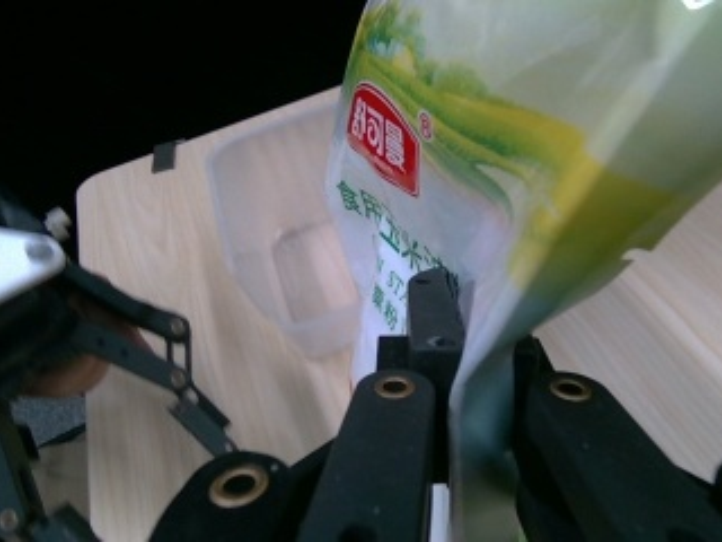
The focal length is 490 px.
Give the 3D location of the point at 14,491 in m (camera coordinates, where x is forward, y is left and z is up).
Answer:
(0.184, 0.122, -0.078)

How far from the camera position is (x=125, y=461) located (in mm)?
307

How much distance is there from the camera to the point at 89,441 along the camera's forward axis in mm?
320

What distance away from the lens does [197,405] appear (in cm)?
21.4

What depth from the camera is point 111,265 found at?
422 millimetres

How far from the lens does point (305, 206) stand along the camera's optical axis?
39.9cm

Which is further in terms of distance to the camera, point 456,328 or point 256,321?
point 256,321

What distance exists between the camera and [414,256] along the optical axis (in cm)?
12.7

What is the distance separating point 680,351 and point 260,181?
0.996 feet

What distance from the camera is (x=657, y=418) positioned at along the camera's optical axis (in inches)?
10.21

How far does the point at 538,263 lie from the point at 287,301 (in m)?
0.311

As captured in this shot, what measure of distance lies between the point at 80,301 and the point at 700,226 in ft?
1.262

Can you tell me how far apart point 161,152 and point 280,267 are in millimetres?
228

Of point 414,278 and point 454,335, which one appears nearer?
point 454,335

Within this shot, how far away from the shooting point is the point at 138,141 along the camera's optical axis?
0.876m

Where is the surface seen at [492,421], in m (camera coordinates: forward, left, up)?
(0.075, -0.021, -0.024)

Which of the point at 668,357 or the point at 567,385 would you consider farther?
the point at 668,357

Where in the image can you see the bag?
(490, 136)
